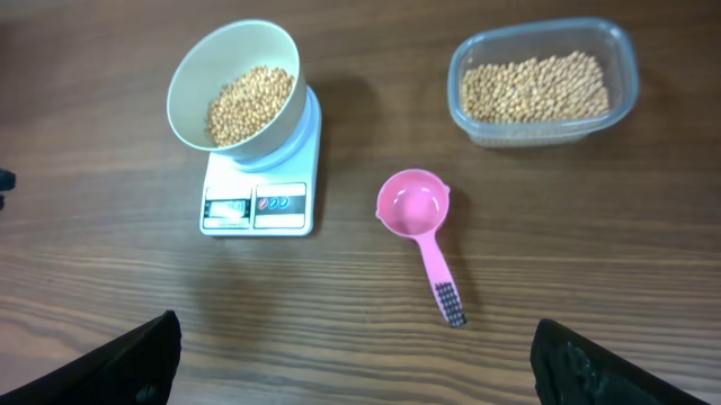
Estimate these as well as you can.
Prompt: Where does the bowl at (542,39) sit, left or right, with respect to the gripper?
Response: right

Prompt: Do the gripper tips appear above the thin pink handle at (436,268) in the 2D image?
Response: no

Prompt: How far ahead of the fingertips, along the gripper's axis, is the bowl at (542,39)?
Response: 329 mm

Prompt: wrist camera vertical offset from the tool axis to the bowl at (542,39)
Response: 68 mm up

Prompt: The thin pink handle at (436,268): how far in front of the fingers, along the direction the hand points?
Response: 223 mm

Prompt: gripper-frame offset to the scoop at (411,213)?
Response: 58 mm right; 105 mm down; 285 mm forward

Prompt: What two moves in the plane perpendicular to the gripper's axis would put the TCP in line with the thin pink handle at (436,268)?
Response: 75 mm right; 133 mm down

